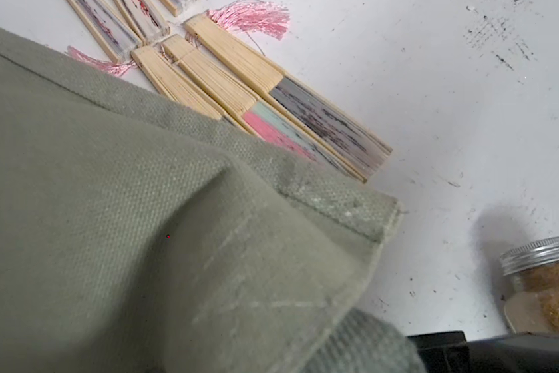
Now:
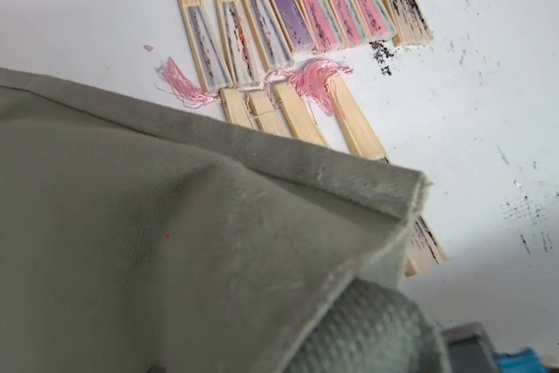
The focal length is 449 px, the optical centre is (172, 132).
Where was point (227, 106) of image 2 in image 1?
[144, 66]
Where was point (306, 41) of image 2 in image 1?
out of view
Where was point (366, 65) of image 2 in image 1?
out of view
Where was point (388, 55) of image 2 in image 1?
out of view
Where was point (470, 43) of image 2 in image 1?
out of view
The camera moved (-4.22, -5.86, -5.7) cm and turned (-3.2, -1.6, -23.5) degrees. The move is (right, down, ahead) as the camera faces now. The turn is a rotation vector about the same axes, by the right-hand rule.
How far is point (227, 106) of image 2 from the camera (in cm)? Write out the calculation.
Same point in image 1: (144, 66)
Lens distortion: small
With the camera's turn undone = (144, 66) rotated by (3.2, 1.6, 23.5) degrees = (190, 38)
Disparity in y = 38 − 106 = -68 px
Pixels from centre = 38 − 132 = -94 px
Depth = (focal length × move down − pixels from centre × move ahead) ÷ disparity = (449 × (-5.86) − (-94) × (-5.7)) ÷ (-68) = (-2631.14 − 535.8) ÷ (-68) = -3166.94 ÷ (-68) = 46.6 cm
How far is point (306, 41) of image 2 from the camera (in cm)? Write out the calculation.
Same point in image 1: out of view, so can't triangulate
Depth ≈ 50.5 cm
